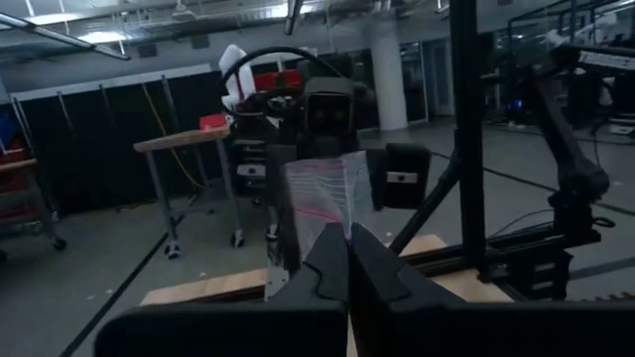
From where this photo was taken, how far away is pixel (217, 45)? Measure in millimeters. The depth is 4874 millimeters.
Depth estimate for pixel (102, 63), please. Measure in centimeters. I'd estimate 460.4 centimeters.
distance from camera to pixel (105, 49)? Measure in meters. I'd estimate 4.534 meters.
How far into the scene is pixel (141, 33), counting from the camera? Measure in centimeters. 442.3 centimeters or so.
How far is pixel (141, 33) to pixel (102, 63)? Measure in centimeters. 77.6 centimeters or so.
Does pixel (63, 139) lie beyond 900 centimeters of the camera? No.
